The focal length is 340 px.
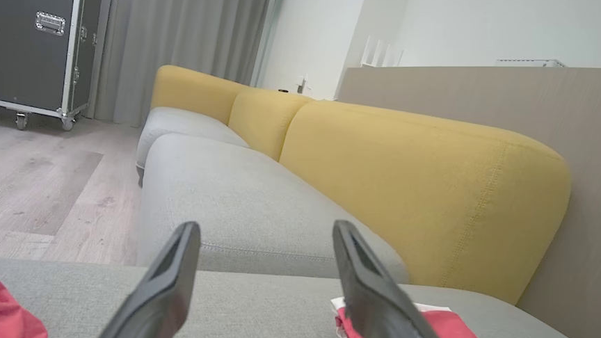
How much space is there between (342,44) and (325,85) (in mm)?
237

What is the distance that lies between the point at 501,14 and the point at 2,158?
231.9cm

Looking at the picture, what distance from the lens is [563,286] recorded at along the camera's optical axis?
0.839m

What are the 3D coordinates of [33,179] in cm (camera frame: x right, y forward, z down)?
(-116.4, 136.2, 4.0)

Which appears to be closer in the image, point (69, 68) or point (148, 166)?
point (148, 166)

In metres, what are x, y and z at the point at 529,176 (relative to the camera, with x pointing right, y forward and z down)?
(0.488, 0.771, 0.019)

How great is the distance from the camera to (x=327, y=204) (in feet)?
3.301

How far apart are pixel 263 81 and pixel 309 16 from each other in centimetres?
84.5

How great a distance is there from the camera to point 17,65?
6.370 feet

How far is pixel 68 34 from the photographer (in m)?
2.025

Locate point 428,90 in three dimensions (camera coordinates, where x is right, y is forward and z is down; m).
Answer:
(0.490, 1.408, -0.301)

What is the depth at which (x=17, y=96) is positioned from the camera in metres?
1.972

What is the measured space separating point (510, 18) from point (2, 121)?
2895 mm

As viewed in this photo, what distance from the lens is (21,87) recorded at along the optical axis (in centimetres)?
197.3

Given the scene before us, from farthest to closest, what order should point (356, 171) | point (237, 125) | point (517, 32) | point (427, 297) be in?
point (237, 125)
point (517, 32)
point (356, 171)
point (427, 297)

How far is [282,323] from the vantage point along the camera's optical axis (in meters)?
0.332

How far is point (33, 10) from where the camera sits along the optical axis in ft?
6.305

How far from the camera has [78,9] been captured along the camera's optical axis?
202.3cm

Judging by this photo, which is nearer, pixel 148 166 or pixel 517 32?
pixel 148 166

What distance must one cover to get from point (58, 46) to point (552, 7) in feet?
8.178

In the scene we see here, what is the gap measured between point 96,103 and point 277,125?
224.3 cm

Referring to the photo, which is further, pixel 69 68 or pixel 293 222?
pixel 69 68

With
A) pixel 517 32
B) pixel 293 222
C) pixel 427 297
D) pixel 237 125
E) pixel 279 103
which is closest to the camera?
pixel 427 297
